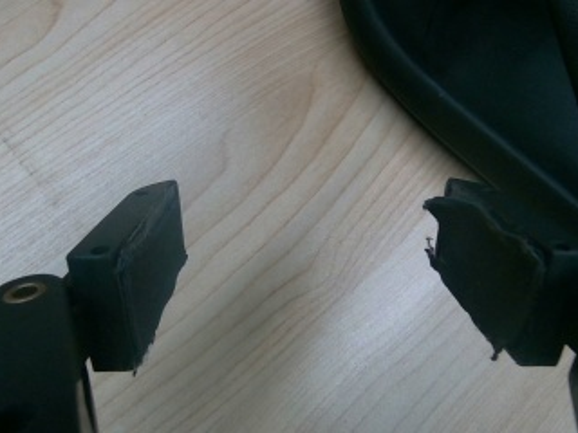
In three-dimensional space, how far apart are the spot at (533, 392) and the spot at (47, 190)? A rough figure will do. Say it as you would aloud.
twenty-one centimetres
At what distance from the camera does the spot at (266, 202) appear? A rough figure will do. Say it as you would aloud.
sixteen centimetres
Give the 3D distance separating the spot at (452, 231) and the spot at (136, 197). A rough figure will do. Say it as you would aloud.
eight centimetres
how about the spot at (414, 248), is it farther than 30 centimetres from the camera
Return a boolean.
false
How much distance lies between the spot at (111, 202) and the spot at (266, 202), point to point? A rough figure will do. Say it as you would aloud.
six centimetres
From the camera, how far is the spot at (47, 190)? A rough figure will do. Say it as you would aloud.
fifteen centimetres
